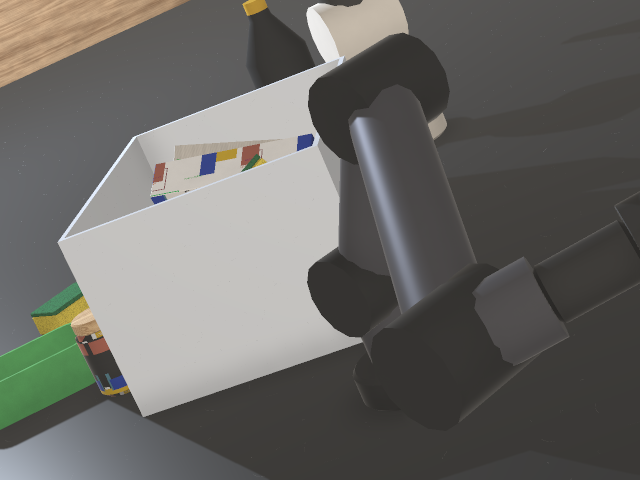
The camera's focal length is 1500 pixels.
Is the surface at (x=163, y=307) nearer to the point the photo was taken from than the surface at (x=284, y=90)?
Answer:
Yes
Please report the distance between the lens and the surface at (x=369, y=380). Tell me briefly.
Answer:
Looks like 1.41 metres.
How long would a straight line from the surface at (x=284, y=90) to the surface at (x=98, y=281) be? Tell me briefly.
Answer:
Close to 0.44 metres.
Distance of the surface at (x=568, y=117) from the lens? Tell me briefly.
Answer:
About 2.06 metres from the camera.
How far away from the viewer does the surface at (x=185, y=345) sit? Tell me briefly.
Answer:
It's roughly 1.62 metres from the lens.
